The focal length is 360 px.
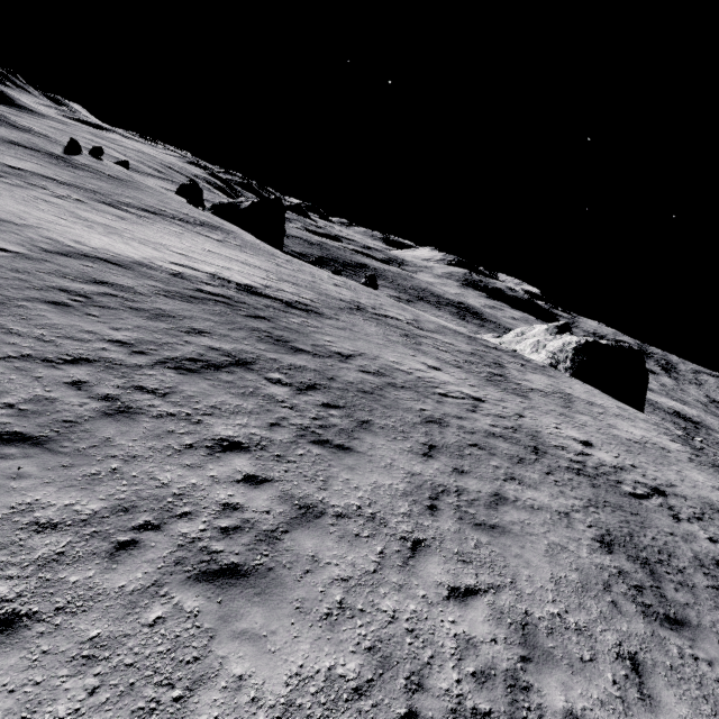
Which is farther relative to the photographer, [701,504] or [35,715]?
[701,504]

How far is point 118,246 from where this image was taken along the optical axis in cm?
1720

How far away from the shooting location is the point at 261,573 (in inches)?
203

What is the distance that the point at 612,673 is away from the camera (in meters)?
5.87

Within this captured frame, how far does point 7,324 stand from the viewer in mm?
8227

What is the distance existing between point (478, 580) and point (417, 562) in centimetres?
123

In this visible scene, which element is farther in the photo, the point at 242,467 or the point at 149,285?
the point at 149,285

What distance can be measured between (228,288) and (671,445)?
28427 mm

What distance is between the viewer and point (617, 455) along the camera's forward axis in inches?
671

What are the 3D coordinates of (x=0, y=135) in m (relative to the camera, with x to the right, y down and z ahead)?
(-34.57, -21.59, 34.62)

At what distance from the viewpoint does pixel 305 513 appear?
6.48m

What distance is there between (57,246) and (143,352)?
8.80 m

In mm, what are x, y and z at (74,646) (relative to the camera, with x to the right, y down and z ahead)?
(-2918, 2941, 3684)

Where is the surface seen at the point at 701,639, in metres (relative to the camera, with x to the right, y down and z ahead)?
(7.11, 5.82, 7.47)

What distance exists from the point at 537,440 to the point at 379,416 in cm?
779

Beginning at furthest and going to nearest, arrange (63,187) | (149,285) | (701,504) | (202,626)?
(63,187)
(701,504)
(149,285)
(202,626)

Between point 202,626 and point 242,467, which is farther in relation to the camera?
point 242,467

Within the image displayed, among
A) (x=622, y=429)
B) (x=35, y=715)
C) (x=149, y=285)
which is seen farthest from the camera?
(x=622, y=429)

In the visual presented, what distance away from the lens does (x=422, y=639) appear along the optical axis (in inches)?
203

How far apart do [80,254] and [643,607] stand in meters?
20.6

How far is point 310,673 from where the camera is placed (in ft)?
14.0

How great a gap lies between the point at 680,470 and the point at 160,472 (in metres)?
23.9

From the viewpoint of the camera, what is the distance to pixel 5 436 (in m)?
5.58
